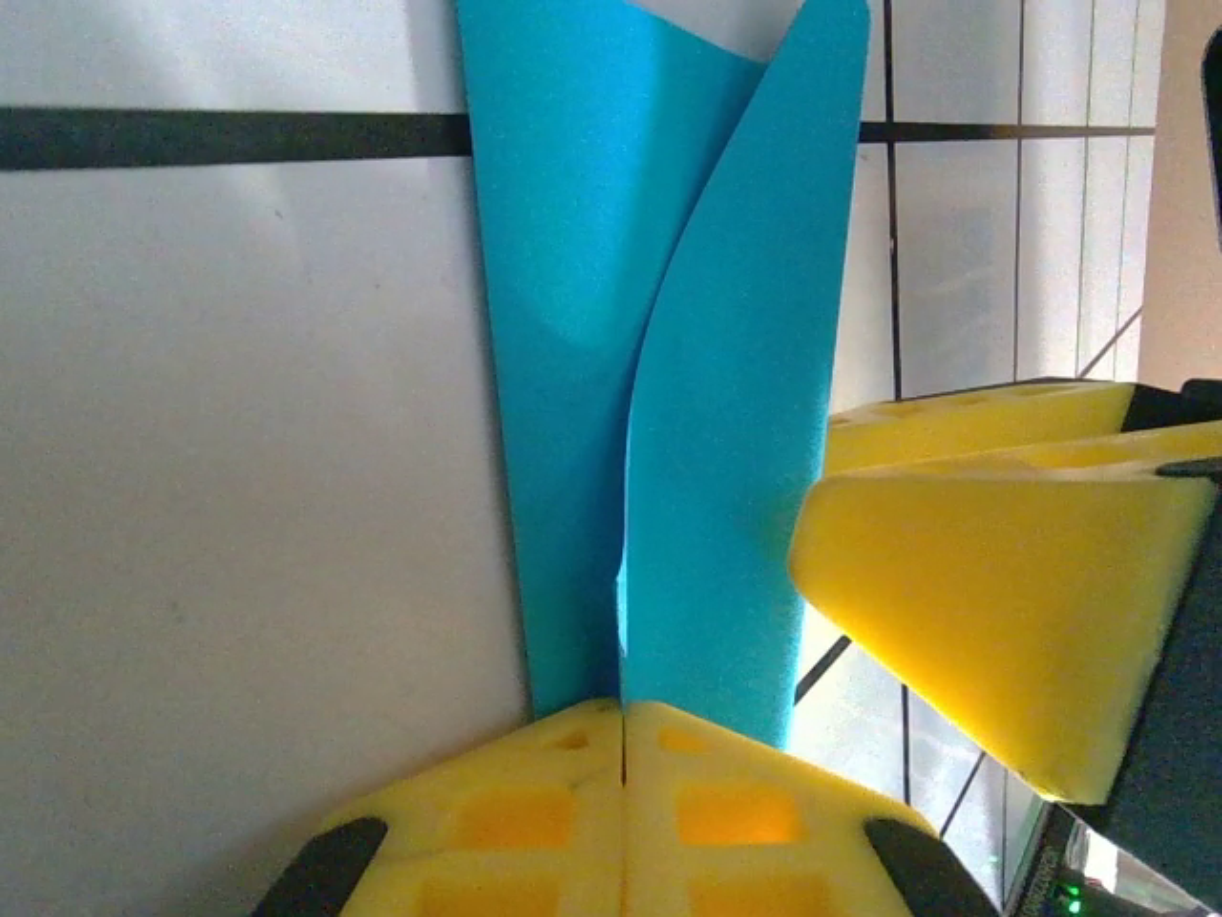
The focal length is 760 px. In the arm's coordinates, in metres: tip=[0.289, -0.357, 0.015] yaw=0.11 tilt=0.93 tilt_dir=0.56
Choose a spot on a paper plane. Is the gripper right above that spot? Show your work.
Paper plane: at (669, 383)
Going straight down, the gripper lands at: (579, 722)
Gap right in the picture ≈ 0.008 m
Gap up in the picture ≈ 0.043 m
Picture right, in the arm's axes = (cos(yaw), sin(yaw)) = (cos(0.11), sin(0.11)) = (0.994, 0.110)
Picture up, in the arm's axes = (-sin(yaw), cos(yaw)) = (-0.110, 0.994)
Move = gap right × picture right + gap up × picture up = 0.008 × (0.994, 0.110) + 0.043 × (-0.110, 0.994) = (0.003, 0.044) m
New position = tip + move = (0.289, -0.357) + (0.003, 0.044) = (0.292, -0.313) m
Length of the move = √(0.003² + 0.044²) = 0.044 m
Lined up (within 0.02 m)? 0.044 ≥ 0.02, so no
